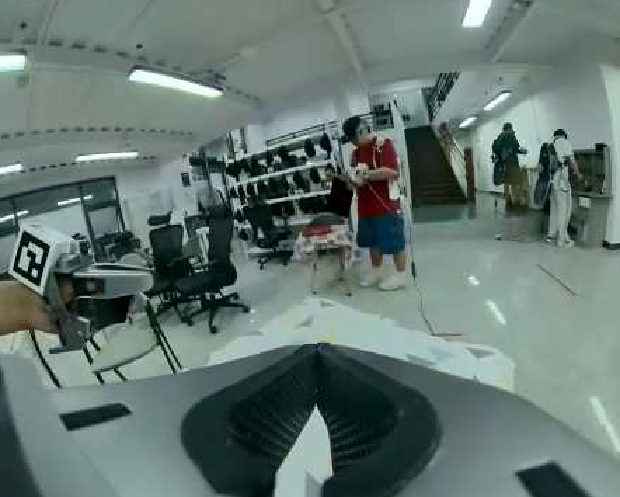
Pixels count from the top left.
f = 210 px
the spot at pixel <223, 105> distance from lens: 131.6in
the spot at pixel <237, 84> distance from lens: 108.6in
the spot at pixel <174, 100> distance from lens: 104.4in
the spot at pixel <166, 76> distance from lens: 64.3in
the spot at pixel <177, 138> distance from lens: 160.1in
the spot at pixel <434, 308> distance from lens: 61.8in
